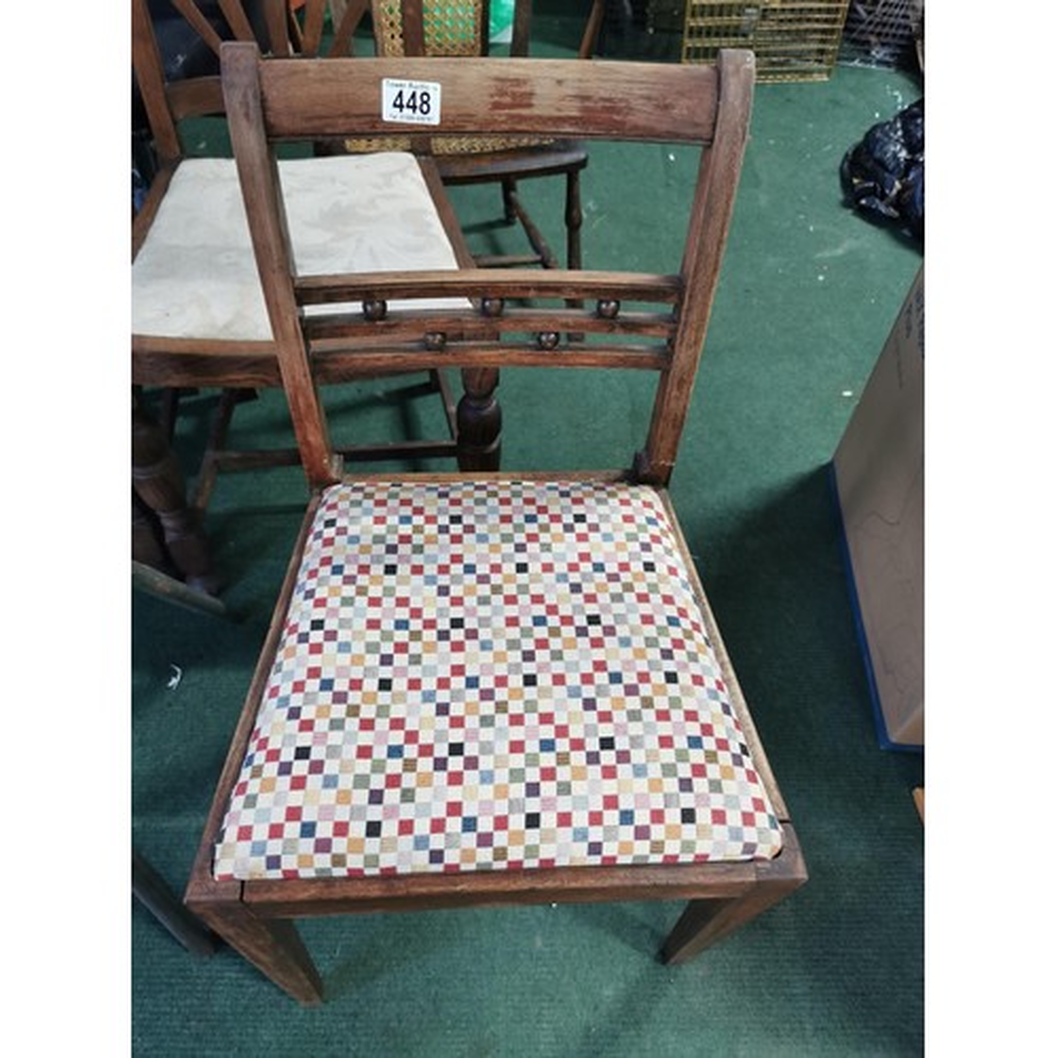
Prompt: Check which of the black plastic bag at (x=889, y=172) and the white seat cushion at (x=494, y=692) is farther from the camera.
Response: the black plastic bag

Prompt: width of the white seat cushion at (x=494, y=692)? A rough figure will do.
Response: 0.4 m

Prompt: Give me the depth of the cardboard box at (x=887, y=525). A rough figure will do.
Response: 1.4 m

